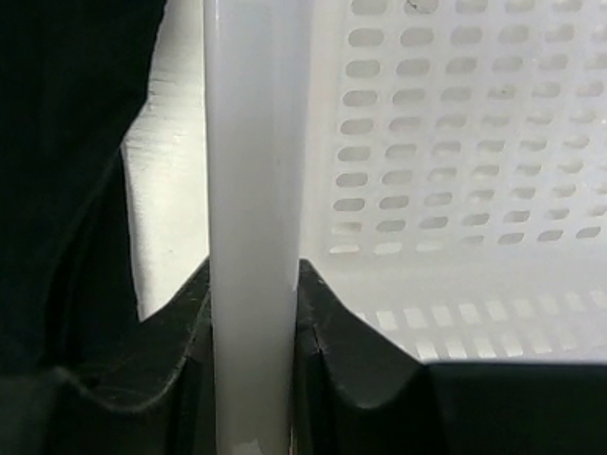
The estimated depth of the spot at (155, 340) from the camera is 9.1 cm.
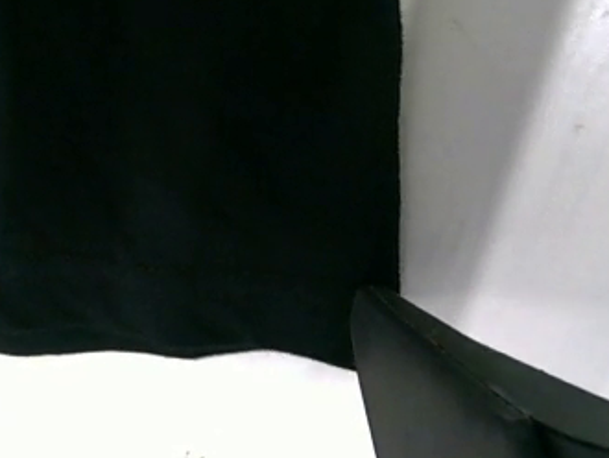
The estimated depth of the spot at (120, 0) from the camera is 12.2 cm.
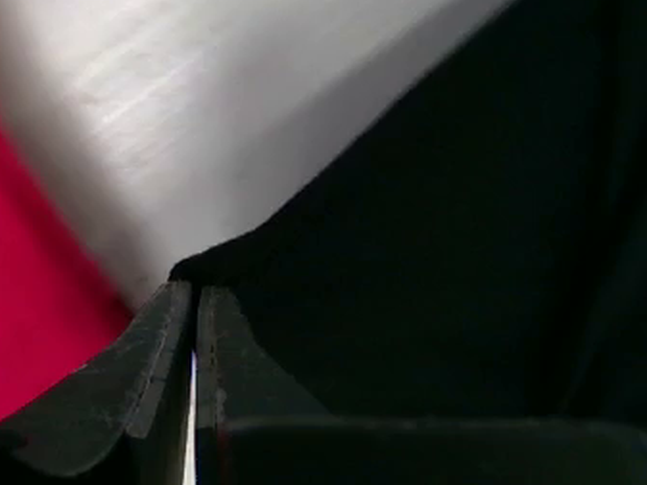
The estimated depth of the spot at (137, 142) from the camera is 27.6 cm.
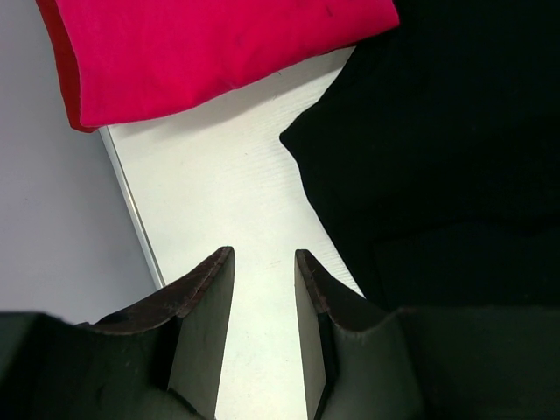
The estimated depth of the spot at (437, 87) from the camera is 22.8 cm.
